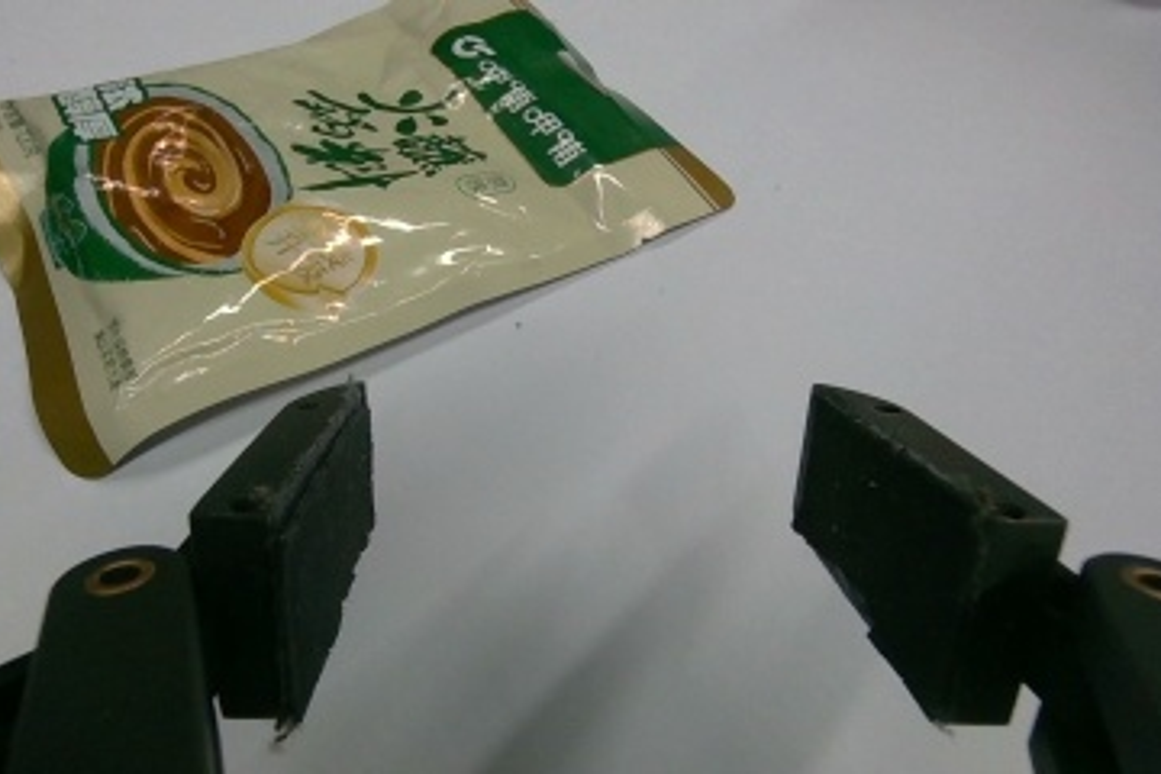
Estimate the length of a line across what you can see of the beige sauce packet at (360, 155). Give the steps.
Physical size ≈ 17.0 cm
Edge pixels: (16, 302), (583, 61)
Size in pixels = sqrt((583 - 16)^2 + (302 - 61)^2) = 616 px
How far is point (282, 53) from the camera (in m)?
0.211
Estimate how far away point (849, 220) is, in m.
0.202
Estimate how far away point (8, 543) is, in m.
0.129
